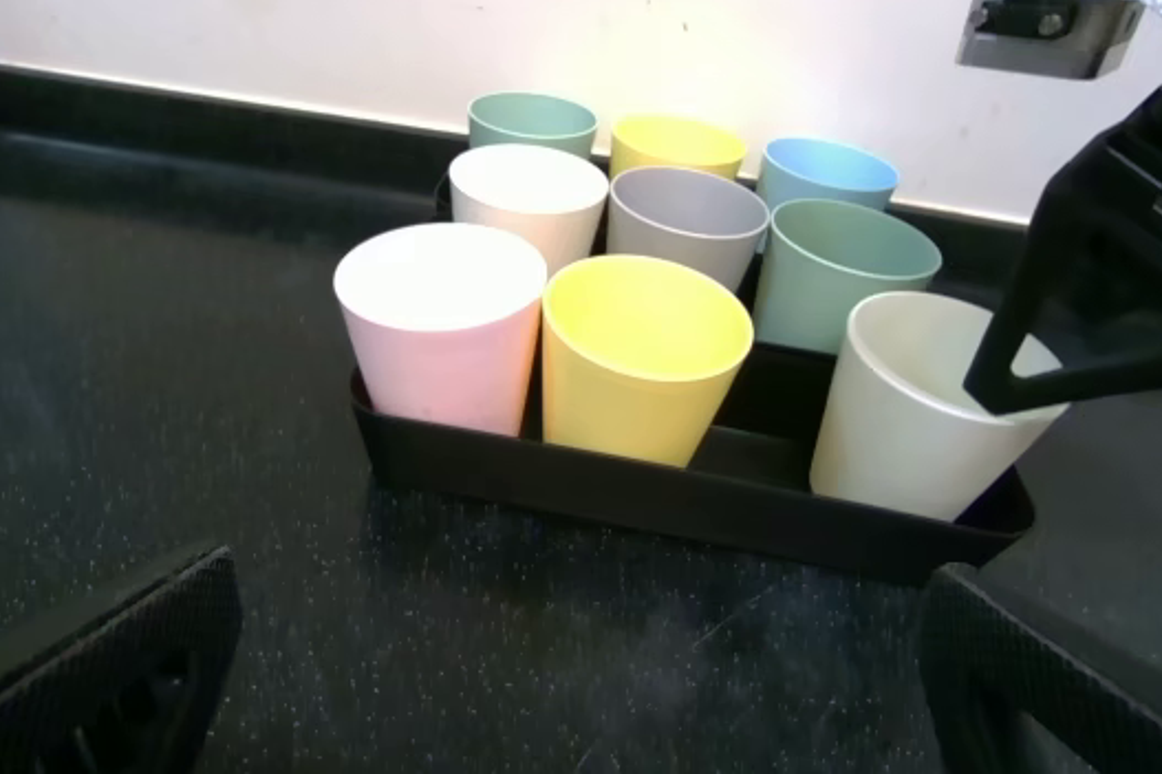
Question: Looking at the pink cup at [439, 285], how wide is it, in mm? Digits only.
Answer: 69

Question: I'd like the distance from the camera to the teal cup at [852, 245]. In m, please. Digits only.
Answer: 0.352

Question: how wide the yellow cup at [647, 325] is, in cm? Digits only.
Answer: 6.5

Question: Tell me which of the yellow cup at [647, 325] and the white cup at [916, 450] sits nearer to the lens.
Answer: white cup

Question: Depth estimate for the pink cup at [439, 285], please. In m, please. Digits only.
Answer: 0.290

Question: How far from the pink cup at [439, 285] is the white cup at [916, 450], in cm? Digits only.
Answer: 18.6

